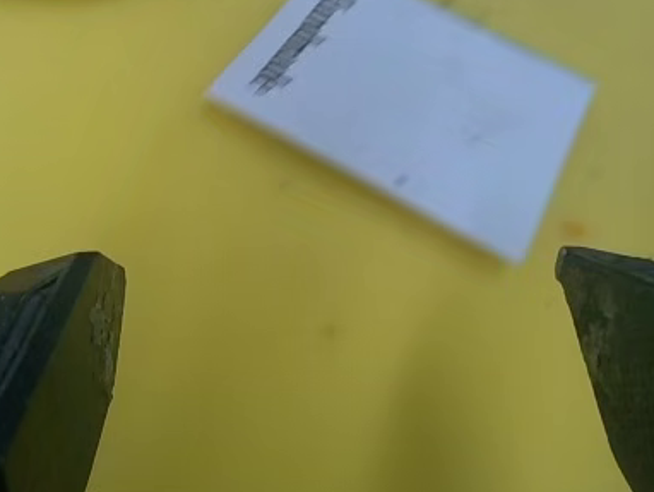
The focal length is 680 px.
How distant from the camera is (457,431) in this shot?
14.6 cm

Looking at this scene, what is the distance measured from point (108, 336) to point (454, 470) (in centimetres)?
8.2

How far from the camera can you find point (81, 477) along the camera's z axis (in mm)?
77

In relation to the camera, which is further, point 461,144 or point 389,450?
point 461,144

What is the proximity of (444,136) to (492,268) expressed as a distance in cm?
3.8

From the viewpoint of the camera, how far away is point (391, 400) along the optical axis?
5.73 inches

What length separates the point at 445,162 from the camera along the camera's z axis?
17.6cm

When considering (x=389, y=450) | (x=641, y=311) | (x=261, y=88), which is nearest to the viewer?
(x=641, y=311)

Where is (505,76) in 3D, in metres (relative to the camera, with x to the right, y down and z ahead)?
(0.052, -0.050, 0.202)

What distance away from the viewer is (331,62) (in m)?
0.187

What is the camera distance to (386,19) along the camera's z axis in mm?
203

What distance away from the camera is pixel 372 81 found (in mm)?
186

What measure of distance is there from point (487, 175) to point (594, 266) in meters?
0.086

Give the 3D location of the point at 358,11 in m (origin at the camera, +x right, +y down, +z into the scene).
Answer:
(0.009, -0.070, 0.203)

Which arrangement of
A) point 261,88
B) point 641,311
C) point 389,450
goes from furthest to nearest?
point 261,88
point 389,450
point 641,311

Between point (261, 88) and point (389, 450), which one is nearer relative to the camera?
point (389, 450)

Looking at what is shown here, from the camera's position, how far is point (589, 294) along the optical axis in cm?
9.6

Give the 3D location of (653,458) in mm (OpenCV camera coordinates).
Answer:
(37, 24, 80)

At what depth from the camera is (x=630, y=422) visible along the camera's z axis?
3.36 inches

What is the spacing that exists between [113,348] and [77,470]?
0.068 feet

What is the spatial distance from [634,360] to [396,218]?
8.7cm

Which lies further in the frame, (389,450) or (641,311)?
(389,450)

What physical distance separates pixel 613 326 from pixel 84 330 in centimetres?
6.6
